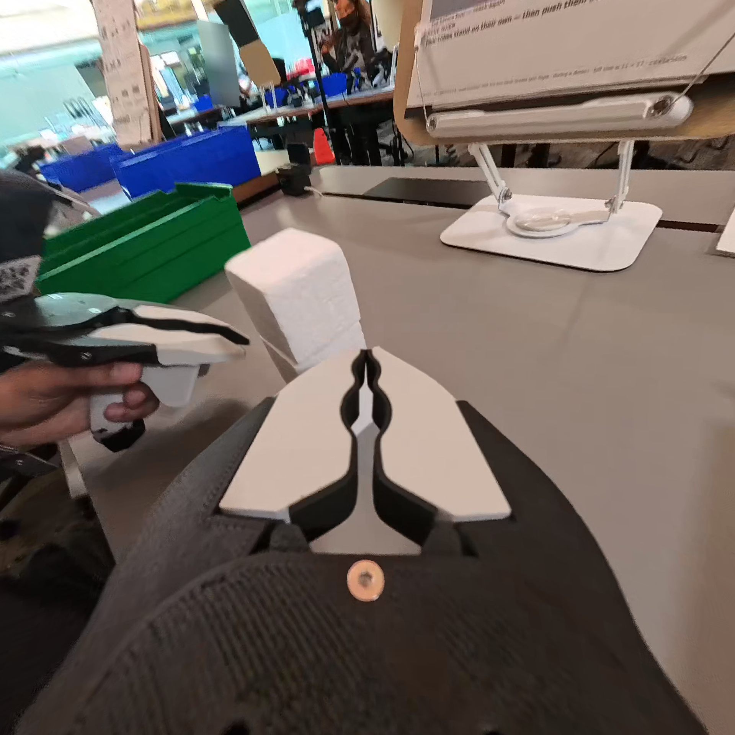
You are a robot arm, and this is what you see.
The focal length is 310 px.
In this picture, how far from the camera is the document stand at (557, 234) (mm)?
It's 375 mm away.

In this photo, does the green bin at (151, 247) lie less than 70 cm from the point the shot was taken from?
yep

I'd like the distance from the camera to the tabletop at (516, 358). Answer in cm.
Looks like 27.0 cm.

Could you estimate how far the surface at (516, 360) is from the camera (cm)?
26.8 cm or so.

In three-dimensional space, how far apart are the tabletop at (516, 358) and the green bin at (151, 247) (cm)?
Approximately 48.1 cm.

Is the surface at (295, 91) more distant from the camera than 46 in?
yep

